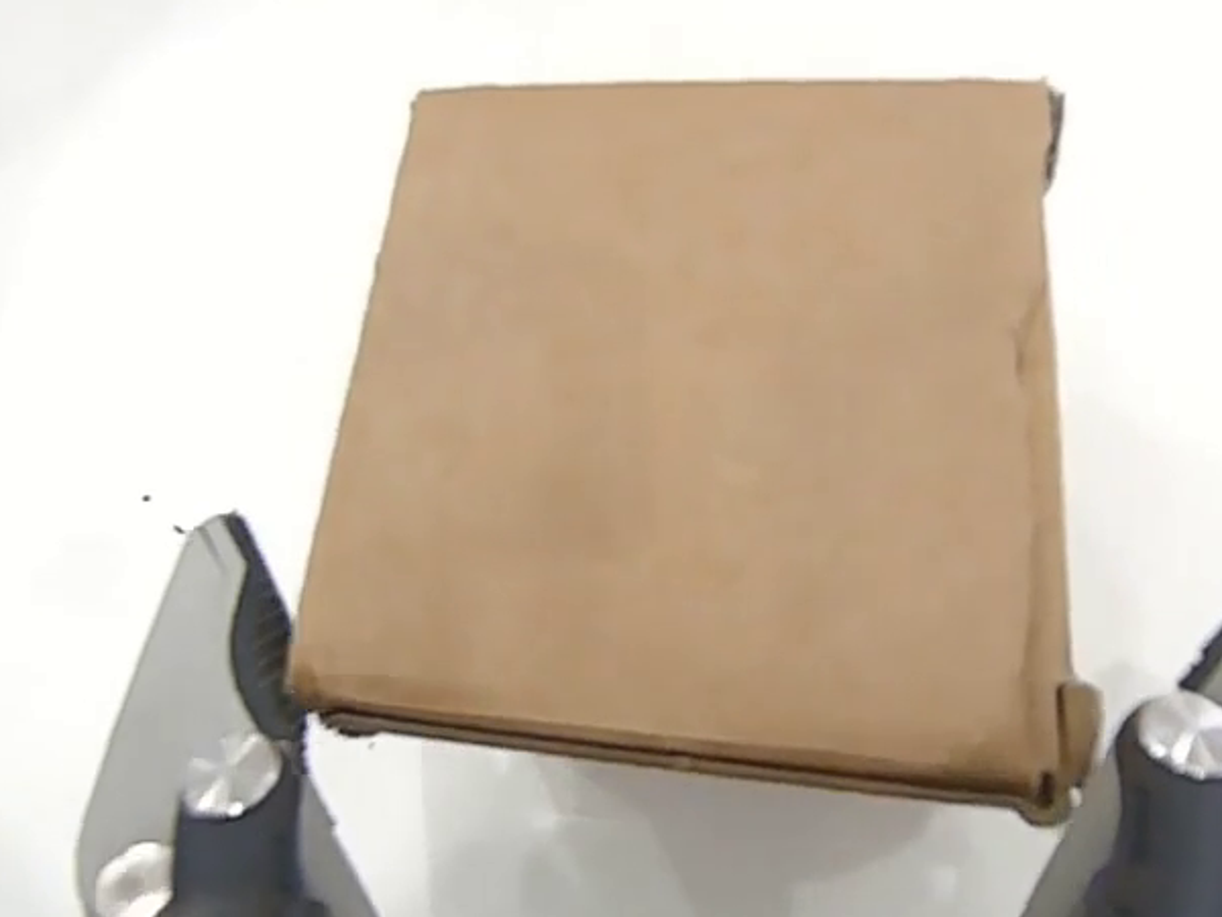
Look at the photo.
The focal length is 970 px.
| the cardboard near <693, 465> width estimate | 78 mm |
